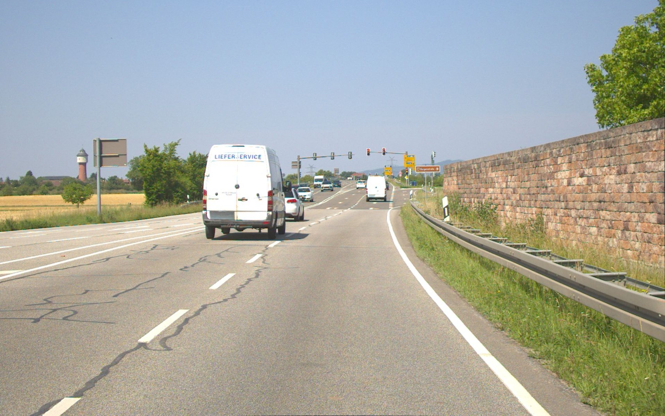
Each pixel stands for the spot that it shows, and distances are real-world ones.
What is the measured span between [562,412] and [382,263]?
619 inches

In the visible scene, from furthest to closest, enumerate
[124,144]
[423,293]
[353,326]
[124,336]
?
1. [124,144]
2. [423,293]
3. [353,326]
4. [124,336]

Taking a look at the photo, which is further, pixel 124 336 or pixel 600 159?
pixel 600 159

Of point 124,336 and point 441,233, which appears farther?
point 441,233

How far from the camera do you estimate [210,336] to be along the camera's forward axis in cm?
1214

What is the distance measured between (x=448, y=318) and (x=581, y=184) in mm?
10157

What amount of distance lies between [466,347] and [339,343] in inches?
48.8

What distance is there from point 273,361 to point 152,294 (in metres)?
6.37

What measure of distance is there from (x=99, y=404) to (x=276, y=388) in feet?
4.57

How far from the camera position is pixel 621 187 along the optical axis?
2000 centimetres

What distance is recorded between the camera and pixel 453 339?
1213 centimetres

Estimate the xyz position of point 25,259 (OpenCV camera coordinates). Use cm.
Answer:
(-602, 109, 2339)

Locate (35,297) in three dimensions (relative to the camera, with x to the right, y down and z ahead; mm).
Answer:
(-3960, 1245, 15957)

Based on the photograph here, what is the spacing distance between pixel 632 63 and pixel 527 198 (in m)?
7.45

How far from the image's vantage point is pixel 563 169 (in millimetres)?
25144

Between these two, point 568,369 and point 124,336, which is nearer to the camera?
point 568,369

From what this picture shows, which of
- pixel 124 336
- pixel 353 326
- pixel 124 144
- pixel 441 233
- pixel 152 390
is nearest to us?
pixel 152 390

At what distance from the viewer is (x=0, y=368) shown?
9.75 meters

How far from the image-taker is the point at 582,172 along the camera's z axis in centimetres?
2323

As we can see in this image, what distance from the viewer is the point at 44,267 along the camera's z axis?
2148 centimetres

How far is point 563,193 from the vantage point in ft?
82.3

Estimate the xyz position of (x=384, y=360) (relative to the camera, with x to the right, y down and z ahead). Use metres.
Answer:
(0.48, 1.38, 10.55)

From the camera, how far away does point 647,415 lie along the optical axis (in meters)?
7.98
